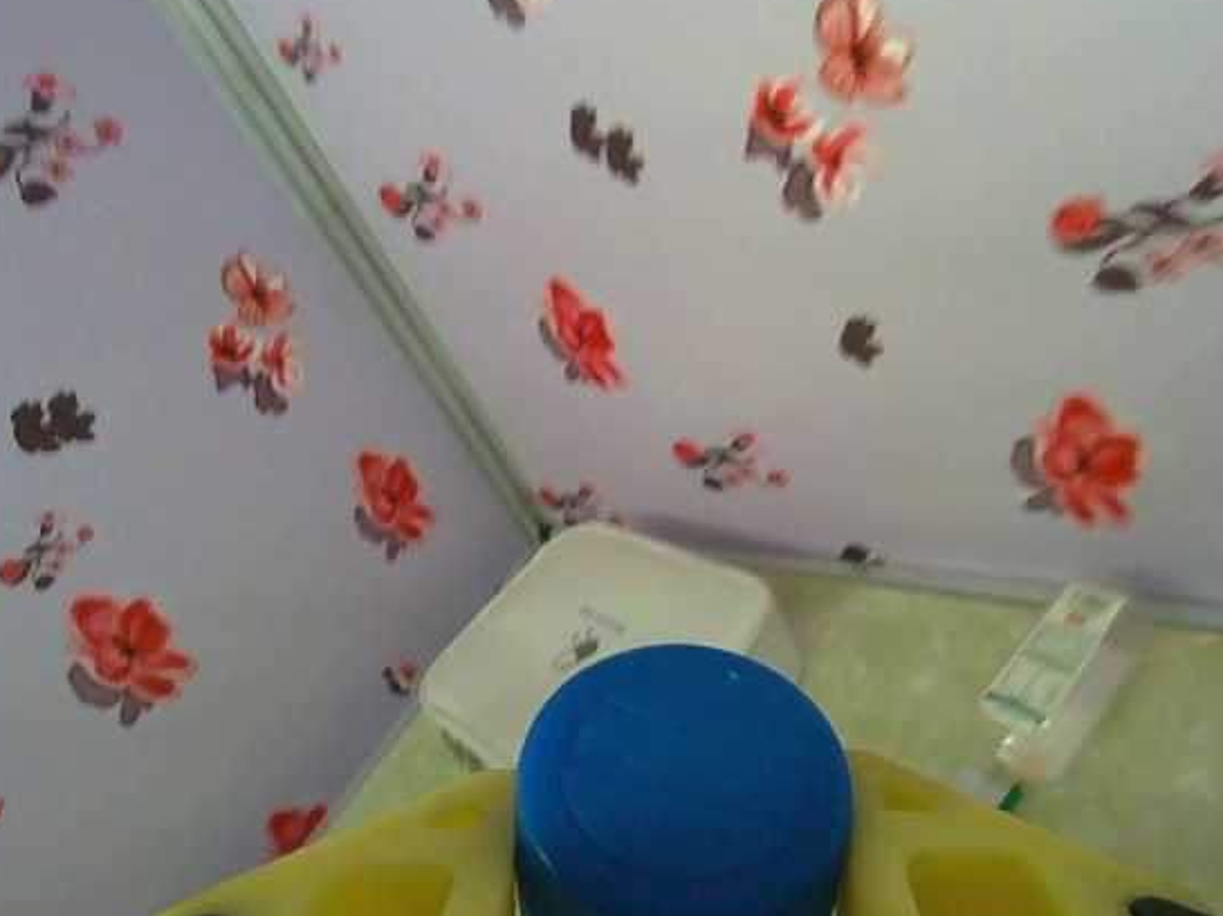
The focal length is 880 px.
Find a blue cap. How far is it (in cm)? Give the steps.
Position in the image: (683, 782)
Edges: (517, 826), (849, 826)
Apparent span = 849 − 517 = 332 px
Actual span ≈ 2.8 cm
Depth = focal length × actual span ÷ apparent span = 880 × 2.8 ÷ 332 = 7.4 cm
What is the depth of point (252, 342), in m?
0.776
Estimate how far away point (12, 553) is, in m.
0.645
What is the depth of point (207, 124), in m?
0.733
